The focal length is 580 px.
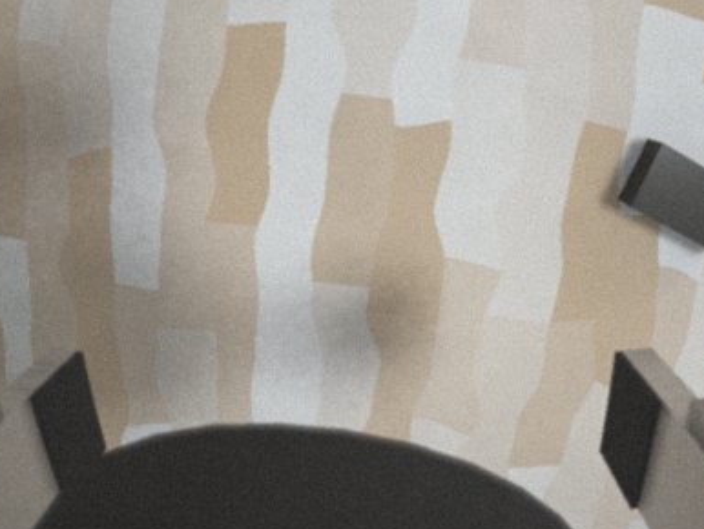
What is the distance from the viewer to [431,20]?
0.502 feet

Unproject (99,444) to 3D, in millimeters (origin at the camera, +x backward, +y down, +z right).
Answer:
(-113, 39, -54)

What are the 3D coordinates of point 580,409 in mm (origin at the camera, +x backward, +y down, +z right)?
(-189, 52, 79)

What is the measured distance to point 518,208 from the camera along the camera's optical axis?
0.17 meters

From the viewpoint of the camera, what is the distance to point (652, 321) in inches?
6.93

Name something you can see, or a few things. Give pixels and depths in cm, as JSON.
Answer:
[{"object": "block", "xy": [688, 197], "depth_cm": 15.0}]

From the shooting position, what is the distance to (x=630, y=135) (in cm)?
15.7

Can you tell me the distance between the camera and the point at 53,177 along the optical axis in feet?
0.59

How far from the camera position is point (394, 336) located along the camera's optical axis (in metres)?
0.18

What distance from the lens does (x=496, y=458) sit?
0.20m

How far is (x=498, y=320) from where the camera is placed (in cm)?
18.0
